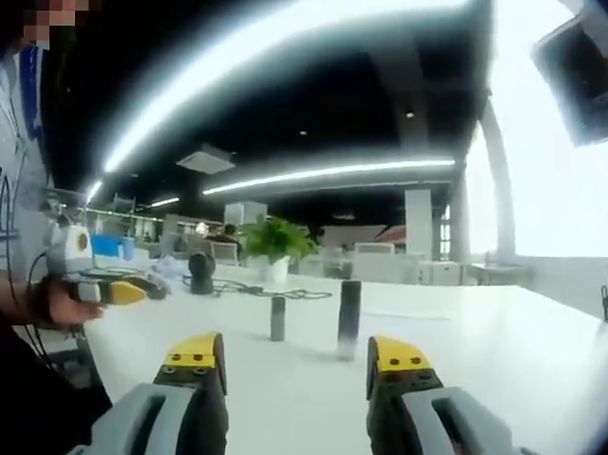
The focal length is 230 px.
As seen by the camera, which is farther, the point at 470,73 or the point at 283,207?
the point at 283,207

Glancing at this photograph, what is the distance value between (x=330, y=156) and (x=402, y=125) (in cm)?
143.5

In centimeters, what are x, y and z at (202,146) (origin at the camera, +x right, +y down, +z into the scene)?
(-173.3, -139.0, 341.8)

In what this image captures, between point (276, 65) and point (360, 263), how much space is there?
2085mm

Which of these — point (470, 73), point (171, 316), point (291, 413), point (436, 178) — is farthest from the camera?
point (436, 178)

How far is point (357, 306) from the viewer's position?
12.03 inches

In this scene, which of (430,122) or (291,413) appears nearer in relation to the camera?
(291,413)

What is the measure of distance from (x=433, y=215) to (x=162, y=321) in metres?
5.48

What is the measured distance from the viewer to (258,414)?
16.5 centimetres

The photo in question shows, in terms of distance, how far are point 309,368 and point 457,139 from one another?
12.536 feet

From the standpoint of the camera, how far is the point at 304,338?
0.39m

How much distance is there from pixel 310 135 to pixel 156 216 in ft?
14.27

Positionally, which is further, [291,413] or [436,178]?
[436,178]

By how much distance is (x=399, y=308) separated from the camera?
1.972 ft

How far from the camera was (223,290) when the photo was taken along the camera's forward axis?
76.3cm

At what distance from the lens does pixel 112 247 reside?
1101 millimetres

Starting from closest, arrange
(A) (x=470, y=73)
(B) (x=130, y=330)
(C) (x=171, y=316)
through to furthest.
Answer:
1. (B) (x=130, y=330)
2. (C) (x=171, y=316)
3. (A) (x=470, y=73)

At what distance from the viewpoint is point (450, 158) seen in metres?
3.31

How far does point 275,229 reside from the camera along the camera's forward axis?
1035mm

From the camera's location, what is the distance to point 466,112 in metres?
2.14

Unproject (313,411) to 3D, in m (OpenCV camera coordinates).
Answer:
(0.010, 0.191, 0.178)

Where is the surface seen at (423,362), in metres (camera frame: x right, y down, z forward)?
(0.049, 0.055, 0.071)

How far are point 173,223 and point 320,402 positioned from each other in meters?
5.72
